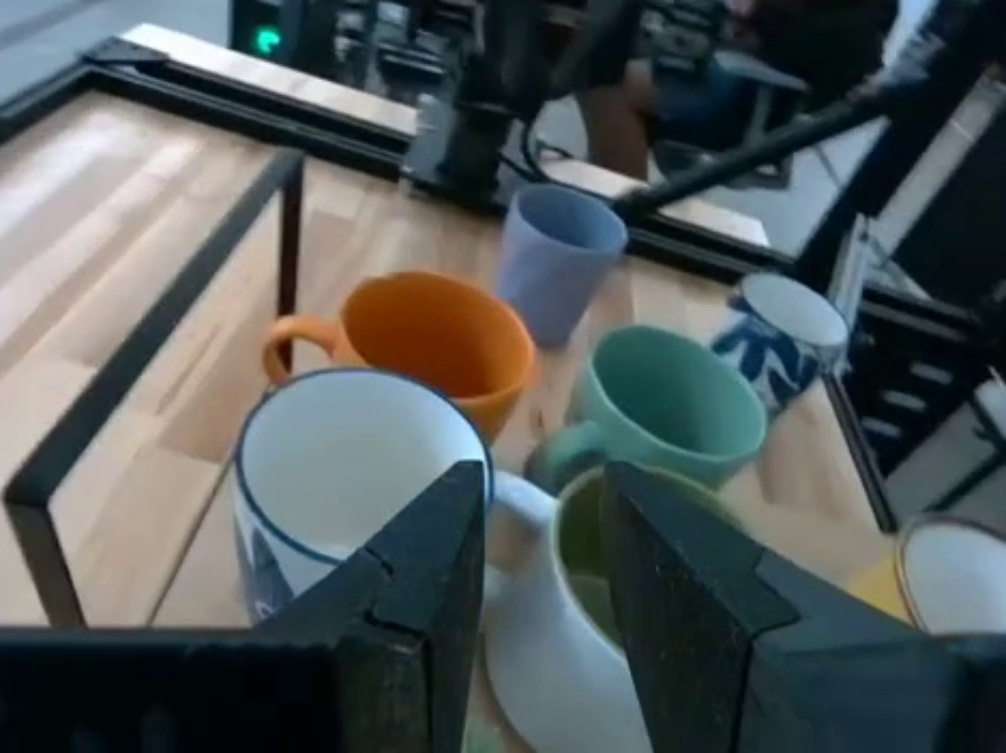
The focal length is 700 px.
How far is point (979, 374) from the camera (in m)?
0.74
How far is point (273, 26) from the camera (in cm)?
205.4
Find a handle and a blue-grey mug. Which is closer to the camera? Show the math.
Handle: pixel (297, 327), depth ≈ 30.3 cm
Blue-grey mug: pixel (781, 337), depth ≈ 46.4 cm
Comparison: 30.3 < 46.4
Closer: handle
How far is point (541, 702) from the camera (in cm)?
25.8
